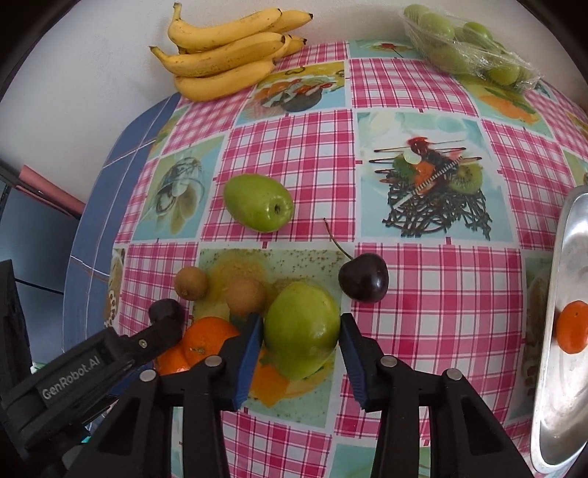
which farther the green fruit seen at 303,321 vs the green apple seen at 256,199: green apple
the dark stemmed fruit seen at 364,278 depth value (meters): 0.114
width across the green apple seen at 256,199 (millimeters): 34
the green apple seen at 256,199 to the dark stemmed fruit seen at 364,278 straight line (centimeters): 7.7
